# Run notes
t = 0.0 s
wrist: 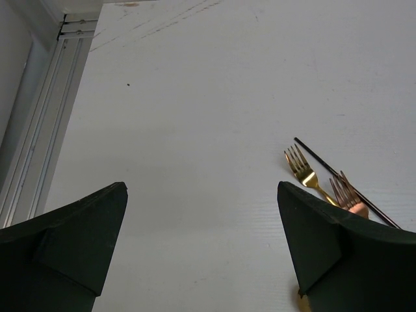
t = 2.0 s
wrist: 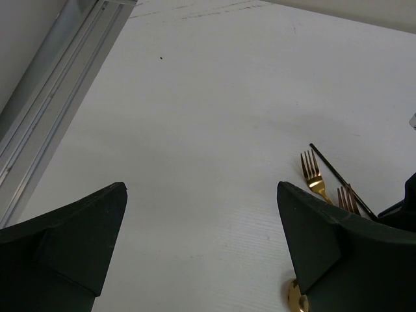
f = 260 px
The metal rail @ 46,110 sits 36.9 cm from the camera.
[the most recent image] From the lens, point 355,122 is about 38.2 cm away.
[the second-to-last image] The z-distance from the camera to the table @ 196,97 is 38.2 cm.
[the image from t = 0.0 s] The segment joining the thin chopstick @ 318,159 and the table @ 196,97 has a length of 19.4 cm.
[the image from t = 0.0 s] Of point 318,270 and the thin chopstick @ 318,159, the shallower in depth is point 318,270.
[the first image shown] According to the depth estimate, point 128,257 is 29.2 cm from the camera.
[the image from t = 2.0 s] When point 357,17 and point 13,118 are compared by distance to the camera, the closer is point 13,118.
